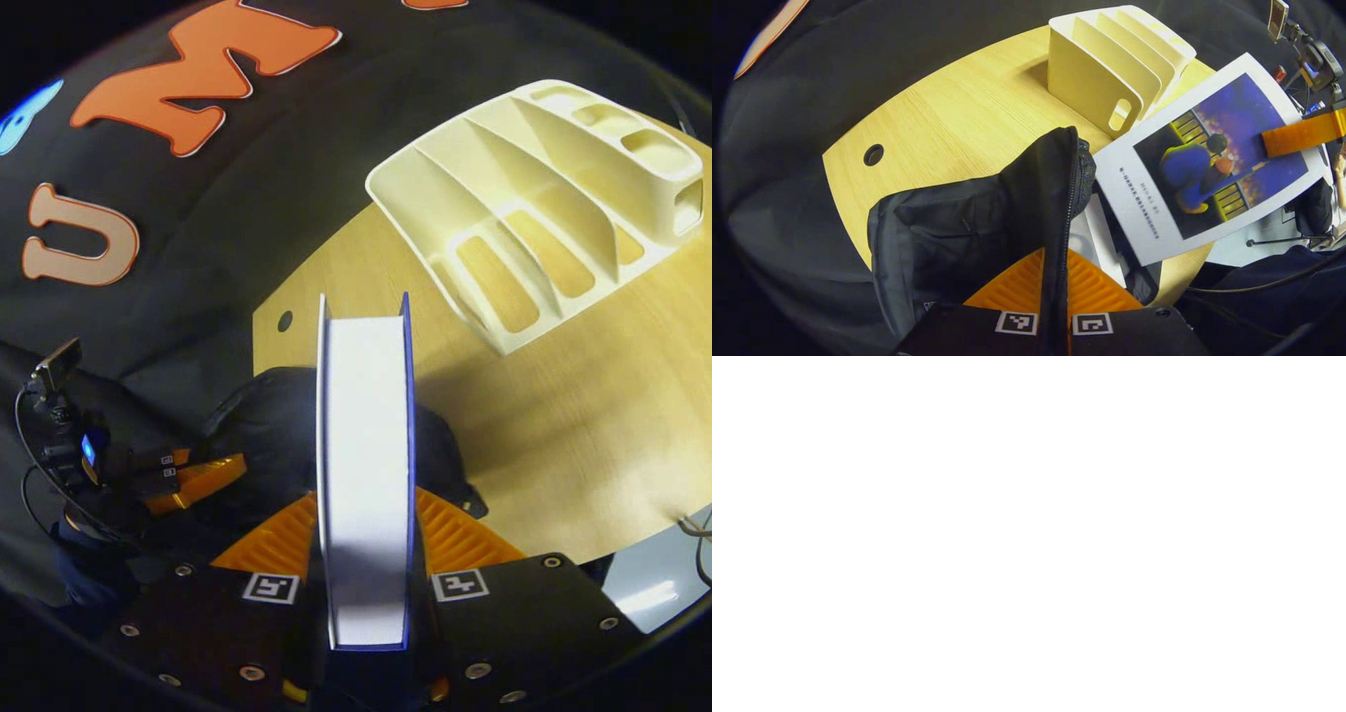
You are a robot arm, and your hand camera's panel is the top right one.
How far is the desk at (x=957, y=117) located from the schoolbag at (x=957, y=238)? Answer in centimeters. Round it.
Roughly 27 cm in a straight line.
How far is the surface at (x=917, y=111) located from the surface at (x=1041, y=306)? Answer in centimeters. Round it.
Roughly 50 cm in a straight line.
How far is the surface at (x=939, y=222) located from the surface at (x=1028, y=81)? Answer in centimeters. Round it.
Roughly 39 cm in a straight line.
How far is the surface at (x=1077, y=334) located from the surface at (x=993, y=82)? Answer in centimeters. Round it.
Roughly 53 cm in a straight line.
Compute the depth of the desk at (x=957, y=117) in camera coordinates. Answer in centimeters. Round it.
It's roughly 43 cm from the lens.
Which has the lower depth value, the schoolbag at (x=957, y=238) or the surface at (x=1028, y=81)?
That's the schoolbag at (x=957, y=238).
